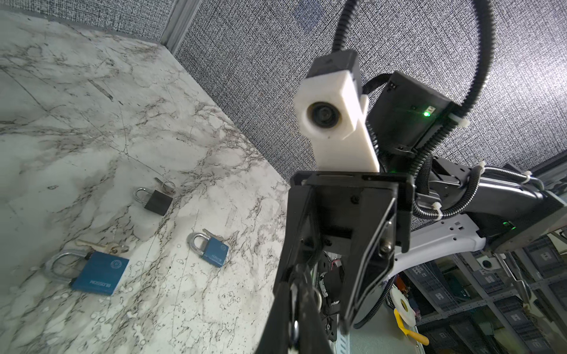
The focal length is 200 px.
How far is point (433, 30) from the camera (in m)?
0.504
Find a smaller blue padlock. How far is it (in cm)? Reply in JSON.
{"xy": [215, 252], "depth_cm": 32.2}
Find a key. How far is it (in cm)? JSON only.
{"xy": [113, 247], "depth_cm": 23.7}
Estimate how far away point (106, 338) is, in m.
0.199
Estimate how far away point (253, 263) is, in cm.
38.3
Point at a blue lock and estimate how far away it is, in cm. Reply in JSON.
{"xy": [99, 277], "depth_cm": 21.0}
